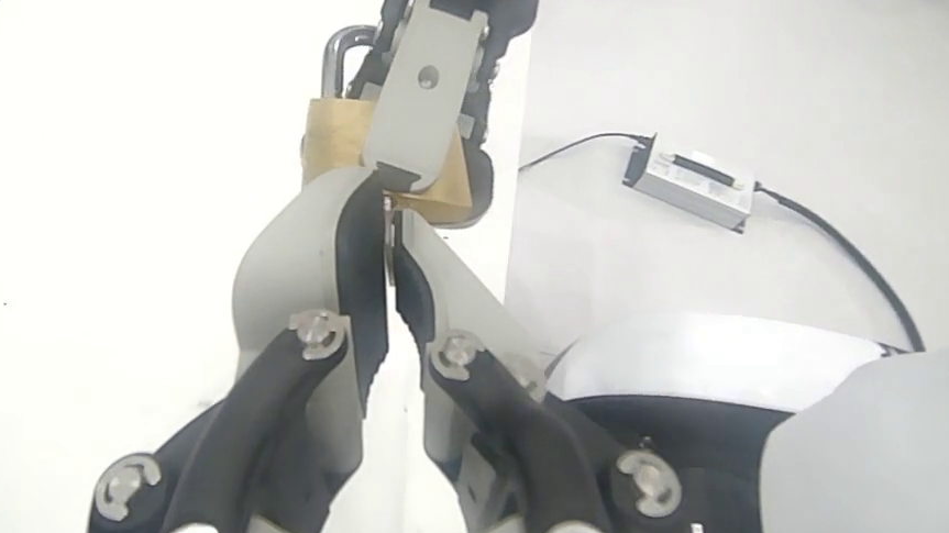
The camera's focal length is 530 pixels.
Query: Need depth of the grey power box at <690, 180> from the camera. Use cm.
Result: 117 centimetres
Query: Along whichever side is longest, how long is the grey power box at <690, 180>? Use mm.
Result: 281 millimetres
